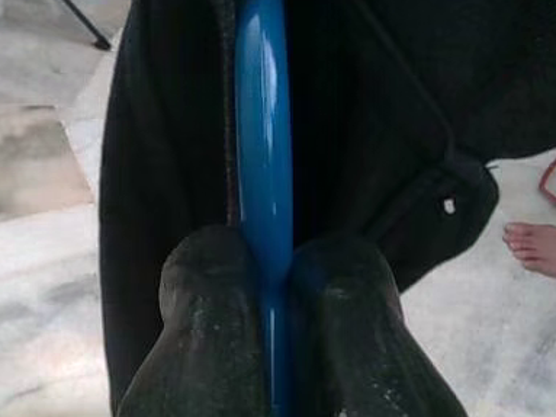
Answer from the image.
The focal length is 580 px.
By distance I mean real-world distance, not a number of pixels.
As the crow flies, the point at (373, 276) to the point at (478, 340) is 858 mm.
As the crow flies, the point at (497, 44) to the point at (471, 227) is 45 mm.
As the crow flies, the point at (553, 172) to the point at (52, 342) is 887 mm.
